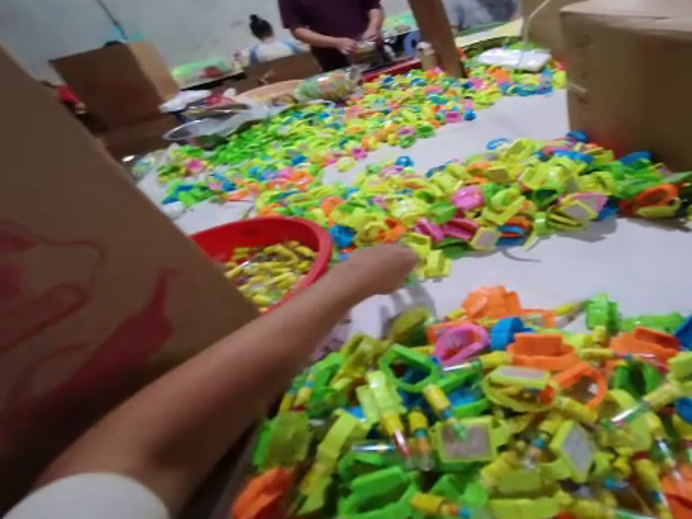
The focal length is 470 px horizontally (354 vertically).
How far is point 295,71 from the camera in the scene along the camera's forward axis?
3.56m

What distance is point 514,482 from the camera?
37.2 centimetres

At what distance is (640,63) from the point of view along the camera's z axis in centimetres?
54.0

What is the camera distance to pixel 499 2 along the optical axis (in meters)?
2.00

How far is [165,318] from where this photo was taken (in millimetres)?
469

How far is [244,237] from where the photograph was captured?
2.726 feet

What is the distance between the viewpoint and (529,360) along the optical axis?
399mm

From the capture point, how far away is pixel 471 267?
69.0 cm

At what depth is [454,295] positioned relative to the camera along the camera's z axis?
2.168 feet
